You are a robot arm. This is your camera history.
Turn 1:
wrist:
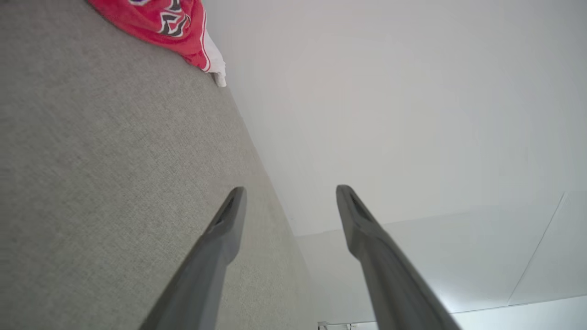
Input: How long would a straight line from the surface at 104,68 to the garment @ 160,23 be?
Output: About 0.062 m, straight-line.
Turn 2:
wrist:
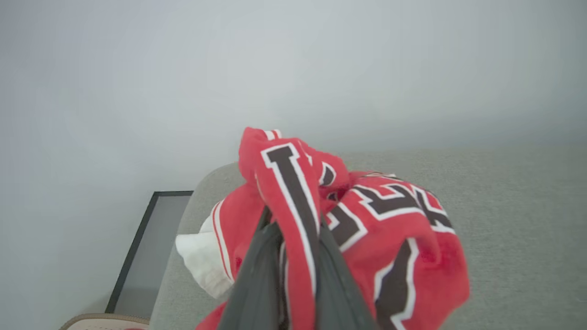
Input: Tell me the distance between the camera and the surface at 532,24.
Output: Somewhere near 0.294 m.
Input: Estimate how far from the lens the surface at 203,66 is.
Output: It's about 0.405 m away.
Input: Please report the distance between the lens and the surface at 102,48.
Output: 0.399 m or so.
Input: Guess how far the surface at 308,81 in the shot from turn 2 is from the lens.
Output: 0.406 m, roughly.
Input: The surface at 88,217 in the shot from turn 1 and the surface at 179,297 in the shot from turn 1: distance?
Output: That's roughly 0.124 m.
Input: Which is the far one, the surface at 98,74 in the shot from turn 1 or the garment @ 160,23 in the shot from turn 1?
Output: It's the garment @ 160,23 in the shot from turn 1.
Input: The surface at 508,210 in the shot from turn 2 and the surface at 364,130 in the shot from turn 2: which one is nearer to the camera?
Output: It looks like the surface at 508,210 in the shot from turn 2 is nearer.
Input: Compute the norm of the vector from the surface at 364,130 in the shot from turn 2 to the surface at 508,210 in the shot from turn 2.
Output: approx 0.263 m
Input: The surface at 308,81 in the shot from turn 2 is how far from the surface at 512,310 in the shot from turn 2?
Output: Roughly 0.409 m.
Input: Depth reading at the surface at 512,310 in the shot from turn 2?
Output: Estimated at 0.228 m.
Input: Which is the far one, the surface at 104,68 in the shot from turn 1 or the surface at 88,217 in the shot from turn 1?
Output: The surface at 104,68 in the shot from turn 1 is more distant.
